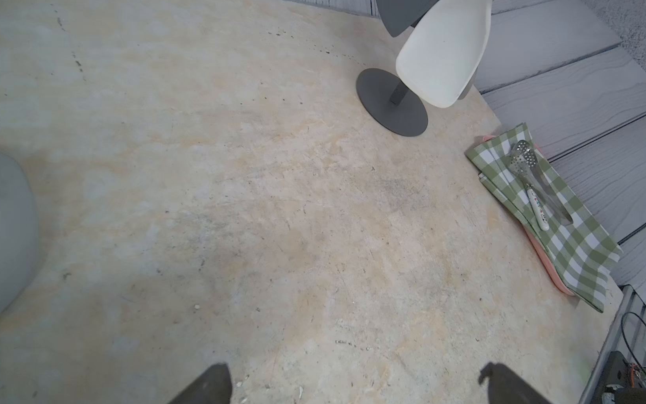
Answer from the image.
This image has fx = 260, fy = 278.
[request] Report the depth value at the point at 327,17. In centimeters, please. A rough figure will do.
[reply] 48
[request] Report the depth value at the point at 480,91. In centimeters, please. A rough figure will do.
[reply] 64
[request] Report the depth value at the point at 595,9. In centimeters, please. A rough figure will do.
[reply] 46
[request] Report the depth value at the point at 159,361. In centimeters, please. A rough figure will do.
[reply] 18
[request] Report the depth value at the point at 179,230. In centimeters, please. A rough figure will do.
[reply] 23
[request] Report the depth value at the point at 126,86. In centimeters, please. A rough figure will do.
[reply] 28
